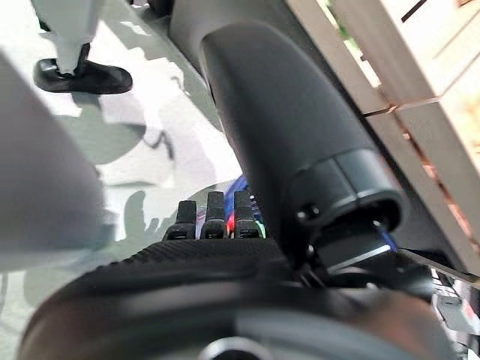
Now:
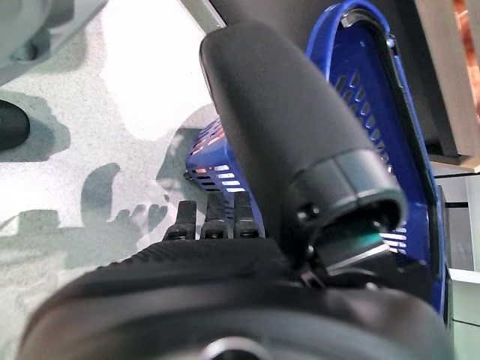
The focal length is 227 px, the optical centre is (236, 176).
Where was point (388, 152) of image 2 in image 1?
hidden
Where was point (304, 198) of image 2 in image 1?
on the gripper
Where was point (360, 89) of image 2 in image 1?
hidden
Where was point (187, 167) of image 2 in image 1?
hidden
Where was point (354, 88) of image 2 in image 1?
hidden
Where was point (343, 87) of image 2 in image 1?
hidden
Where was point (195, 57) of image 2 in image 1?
[221, 166]
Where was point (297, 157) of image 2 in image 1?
on the gripper
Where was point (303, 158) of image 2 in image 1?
on the gripper
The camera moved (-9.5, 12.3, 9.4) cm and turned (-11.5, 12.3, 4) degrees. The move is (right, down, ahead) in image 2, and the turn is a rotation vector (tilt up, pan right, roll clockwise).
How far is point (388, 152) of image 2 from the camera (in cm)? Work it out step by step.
In image 1: hidden, so can't triangulate
Depth by eye ≈ 44.2 cm
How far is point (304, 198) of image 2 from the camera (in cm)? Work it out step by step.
In image 1: it moves with the camera, so can't triangulate
Depth by eye ≈ 5.5 cm
